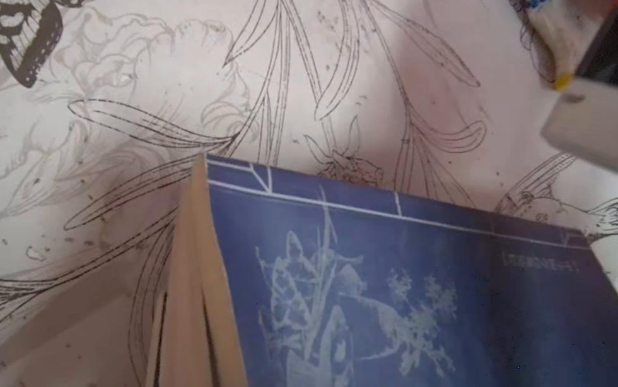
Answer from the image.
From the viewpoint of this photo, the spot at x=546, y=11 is 25.1 centimetres away.
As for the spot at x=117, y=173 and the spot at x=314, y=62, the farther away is the spot at x=314, y=62.
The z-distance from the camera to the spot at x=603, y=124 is 15.2 centimetres.
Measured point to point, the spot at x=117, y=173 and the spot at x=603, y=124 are 16.4 centimetres apart.
